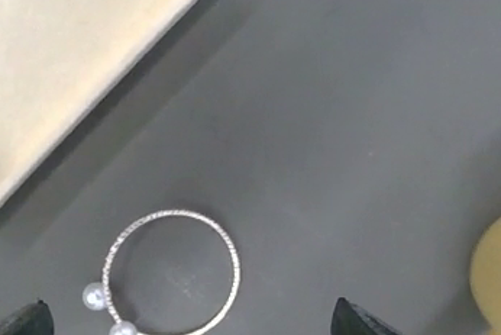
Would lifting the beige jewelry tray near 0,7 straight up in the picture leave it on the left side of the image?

yes

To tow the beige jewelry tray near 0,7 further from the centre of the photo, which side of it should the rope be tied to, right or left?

left

